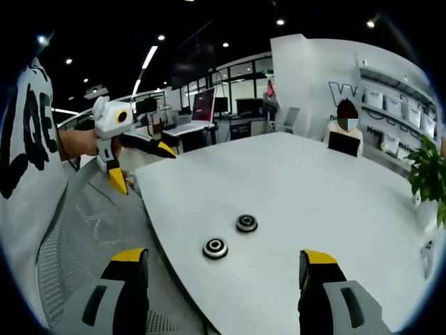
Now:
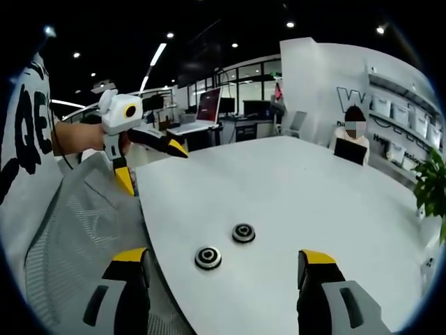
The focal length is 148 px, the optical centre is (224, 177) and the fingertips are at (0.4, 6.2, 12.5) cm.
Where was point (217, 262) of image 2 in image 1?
[224, 251]
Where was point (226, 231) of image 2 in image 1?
[229, 222]
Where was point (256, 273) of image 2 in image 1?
[262, 260]
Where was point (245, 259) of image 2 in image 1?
[250, 248]
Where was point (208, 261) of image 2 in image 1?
[215, 250]
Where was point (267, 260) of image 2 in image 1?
[270, 247]
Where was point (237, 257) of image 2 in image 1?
[242, 247]
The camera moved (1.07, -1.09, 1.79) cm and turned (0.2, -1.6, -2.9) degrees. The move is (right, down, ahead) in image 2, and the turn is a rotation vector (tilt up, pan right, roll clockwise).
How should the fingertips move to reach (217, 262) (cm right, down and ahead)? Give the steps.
In image 1: (224, 251)
Lens distortion: too large to triangulate
Depth by eye ≈ 20.5 cm
Right of the camera ≈ -1.1 cm
Down from the camera ≈ 13.3 cm
From the fingertips = (right, down, depth) - fingertips = (-1.1, 13.3, 20.5) - (0.4, 6.2, 12.5) = (-1.5, 7.1, 8.0) cm
Between the fingers? no
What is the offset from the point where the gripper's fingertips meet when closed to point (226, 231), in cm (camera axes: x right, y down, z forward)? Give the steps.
In image 1: (229, 222)
Lens distortion: small
With the camera's turn undone = (229, 222) rotated by (-0.2, 1.6, 2.9) degrees = (231, 223)
Disparity in y = 223 - 231 = -8 px, too small to triangulate
Depth by eye ≈ 28.7 cm
Right of the camera ≈ 0.4 cm
Down from the camera ≈ 10.8 cm
From the fingertips = (right, down, depth) - fingertips = (0.4, 10.8, 28.7) - (0.4, 6.2, 12.5) = (0.0, 4.6, 16.2) cm
Between the fingers? no
